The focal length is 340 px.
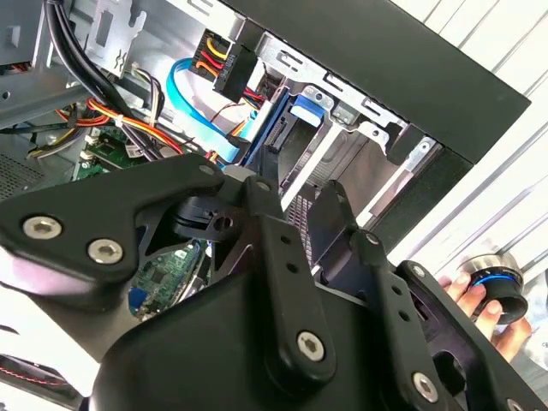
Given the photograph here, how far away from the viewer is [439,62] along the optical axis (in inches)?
5.72

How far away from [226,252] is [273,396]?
0.055 meters

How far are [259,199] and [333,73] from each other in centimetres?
8.1

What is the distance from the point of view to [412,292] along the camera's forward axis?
0.375 feet

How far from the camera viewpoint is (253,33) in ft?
0.501

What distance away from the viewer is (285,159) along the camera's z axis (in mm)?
196

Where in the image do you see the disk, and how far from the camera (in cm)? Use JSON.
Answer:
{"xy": [283, 141], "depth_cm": 19.2}

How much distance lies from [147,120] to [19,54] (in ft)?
0.362

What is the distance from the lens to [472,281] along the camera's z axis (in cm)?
38.1

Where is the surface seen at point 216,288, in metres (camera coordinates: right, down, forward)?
(-0.013, 0.019, 0.077)

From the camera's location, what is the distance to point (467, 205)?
1.196 feet

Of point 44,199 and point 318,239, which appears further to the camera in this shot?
point 318,239

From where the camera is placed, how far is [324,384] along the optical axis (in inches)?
2.39

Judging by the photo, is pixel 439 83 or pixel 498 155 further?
pixel 498 155

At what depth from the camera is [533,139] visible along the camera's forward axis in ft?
1.062

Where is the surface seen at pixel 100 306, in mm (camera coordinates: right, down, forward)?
(-34, 20, 67)

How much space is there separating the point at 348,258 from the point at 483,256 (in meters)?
0.352
